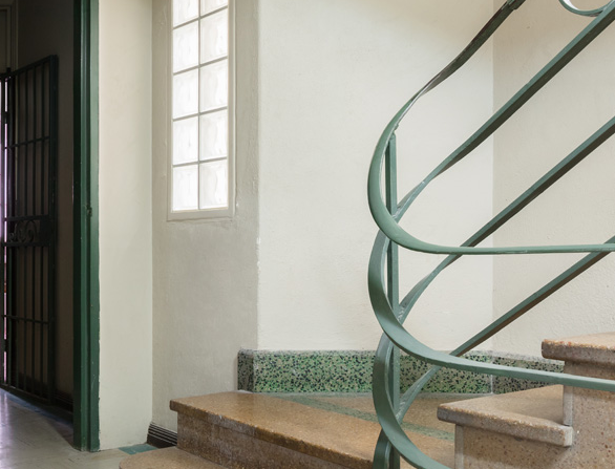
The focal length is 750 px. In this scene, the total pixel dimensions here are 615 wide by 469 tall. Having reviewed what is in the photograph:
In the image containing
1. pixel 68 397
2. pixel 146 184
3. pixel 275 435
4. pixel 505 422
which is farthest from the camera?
pixel 68 397

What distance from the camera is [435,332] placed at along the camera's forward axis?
3370mm

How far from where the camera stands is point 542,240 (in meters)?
3.18

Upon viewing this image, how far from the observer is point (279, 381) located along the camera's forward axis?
10.7 ft

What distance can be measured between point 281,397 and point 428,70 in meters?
1.56

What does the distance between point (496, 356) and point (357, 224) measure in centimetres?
80

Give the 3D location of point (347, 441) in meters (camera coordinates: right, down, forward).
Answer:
(0.12, 0.64, 2.41)

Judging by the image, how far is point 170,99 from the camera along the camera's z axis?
378 centimetres

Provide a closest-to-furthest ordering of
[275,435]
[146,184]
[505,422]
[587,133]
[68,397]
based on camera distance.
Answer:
[505,422], [275,435], [587,133], [146,184], [68,397]

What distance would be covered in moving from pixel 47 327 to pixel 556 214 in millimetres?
3323

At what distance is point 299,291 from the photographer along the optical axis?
331 cm

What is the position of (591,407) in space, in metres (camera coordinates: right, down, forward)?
(0.61, 0.37, 1.72)

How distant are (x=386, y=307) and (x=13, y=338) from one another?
438cm

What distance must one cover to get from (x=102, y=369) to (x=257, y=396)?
0.97m

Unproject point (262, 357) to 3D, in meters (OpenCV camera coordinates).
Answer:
(-0.20, 0.52, 3.25)

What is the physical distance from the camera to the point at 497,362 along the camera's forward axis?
10.8 feet

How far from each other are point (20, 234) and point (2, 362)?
0.97 metres

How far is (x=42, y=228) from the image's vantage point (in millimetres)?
5013

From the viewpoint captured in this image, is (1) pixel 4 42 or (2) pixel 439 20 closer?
(2) pixel 439 20

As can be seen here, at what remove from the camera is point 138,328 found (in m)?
3.85

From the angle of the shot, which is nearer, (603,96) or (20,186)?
(603,96)

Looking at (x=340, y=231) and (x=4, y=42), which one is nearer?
(x=340, y=231)

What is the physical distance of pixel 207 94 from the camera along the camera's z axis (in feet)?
11.8
